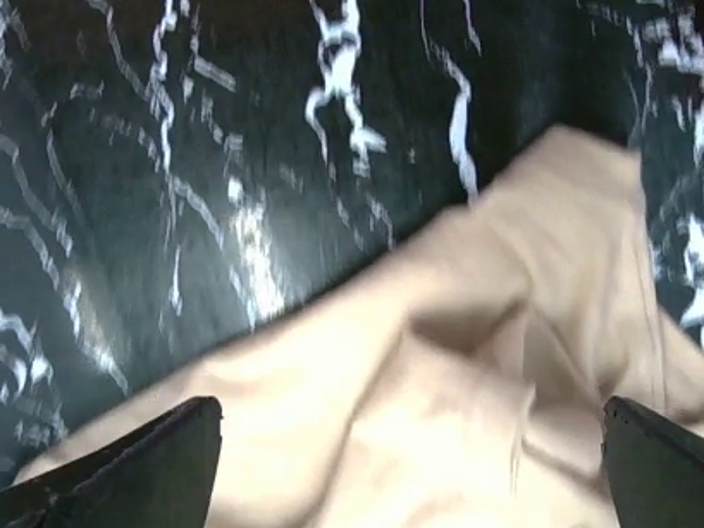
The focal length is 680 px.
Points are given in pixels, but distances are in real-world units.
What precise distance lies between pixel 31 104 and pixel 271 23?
0.103m

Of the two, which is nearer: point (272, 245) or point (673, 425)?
point (673, 425)

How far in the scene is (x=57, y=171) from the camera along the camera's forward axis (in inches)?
11.47

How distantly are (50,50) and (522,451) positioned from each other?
0.241 m

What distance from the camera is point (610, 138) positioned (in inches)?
9.91

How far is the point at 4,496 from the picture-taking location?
9.5 centimetres

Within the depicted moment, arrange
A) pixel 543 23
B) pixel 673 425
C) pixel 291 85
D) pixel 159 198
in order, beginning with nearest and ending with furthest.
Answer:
pixel 673 425, pixel 543 23, pixel 291 85, pixel 159 198

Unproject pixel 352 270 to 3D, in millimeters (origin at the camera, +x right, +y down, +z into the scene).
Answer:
(0, 3, 284)

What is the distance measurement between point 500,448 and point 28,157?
225mm

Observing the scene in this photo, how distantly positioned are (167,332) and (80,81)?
0.107 meters

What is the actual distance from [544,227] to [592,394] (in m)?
0.076

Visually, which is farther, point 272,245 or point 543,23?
point 272,245

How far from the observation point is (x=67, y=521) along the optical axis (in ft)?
0.285

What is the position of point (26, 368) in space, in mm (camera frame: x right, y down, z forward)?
(-150, 49, 322)

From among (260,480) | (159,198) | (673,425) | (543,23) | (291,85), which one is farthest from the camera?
(260,480)

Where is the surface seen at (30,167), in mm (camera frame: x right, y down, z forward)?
(-131, -39, 293)

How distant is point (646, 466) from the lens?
0.114m

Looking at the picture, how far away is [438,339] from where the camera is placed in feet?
0.925

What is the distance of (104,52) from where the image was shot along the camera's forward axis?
27.4 centimetres

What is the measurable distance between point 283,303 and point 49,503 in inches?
8.03

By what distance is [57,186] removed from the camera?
0.293 meters

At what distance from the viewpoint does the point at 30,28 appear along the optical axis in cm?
27.6

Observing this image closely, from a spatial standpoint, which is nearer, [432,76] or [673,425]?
[673,425]
